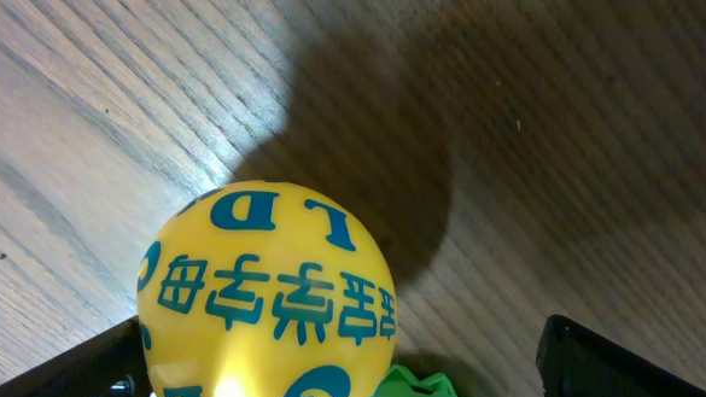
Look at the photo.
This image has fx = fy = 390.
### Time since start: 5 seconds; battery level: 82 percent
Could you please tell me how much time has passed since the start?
5 seconds

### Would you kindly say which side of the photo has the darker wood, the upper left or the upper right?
The upper right

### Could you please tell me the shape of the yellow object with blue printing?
Rounded, like a ball

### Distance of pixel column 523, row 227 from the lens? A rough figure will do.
11 cm

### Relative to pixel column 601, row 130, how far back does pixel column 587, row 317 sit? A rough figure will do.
2 cm

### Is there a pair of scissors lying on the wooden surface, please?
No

